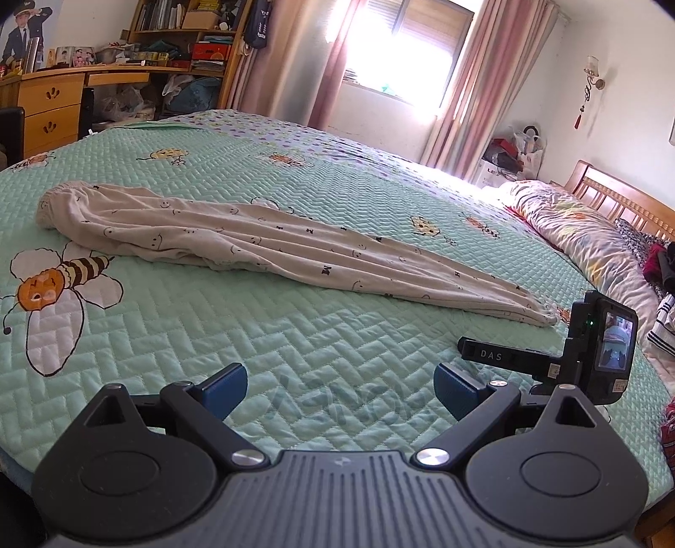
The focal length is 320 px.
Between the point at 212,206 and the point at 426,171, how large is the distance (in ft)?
4.298

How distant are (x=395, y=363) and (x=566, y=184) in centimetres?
210.2

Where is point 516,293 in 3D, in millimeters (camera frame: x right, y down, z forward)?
(302, 0, 491)

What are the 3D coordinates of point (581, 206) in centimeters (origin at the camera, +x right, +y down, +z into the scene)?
(113.8, -41.1, 114.4)

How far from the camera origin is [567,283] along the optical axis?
0.718 m

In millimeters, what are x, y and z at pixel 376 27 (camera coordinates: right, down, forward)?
(335, -2549, 2222)

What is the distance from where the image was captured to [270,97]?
6.342ft

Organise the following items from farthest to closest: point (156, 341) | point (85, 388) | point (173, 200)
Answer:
1. point (173, 200)
2. point (156, 341)
3. point (85, 388)

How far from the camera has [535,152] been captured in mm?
2036

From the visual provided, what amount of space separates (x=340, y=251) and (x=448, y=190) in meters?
1.016

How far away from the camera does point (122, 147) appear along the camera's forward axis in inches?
20.02

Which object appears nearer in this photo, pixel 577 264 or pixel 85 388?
pixel 85 388

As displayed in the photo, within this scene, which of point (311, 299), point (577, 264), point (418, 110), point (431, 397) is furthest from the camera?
point (418, 110)

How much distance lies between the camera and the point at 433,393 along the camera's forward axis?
0.252 metres

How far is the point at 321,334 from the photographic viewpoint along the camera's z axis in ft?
0.887

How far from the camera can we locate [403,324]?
1.042 ft

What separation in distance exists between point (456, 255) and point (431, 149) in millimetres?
2079

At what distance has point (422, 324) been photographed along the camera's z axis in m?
0.331

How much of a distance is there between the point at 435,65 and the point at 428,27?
447 mm

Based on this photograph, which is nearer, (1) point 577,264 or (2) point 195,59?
(1) point 577,264

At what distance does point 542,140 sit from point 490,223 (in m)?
1.939

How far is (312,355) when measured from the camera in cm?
24.6

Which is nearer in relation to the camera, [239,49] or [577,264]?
[577,264]
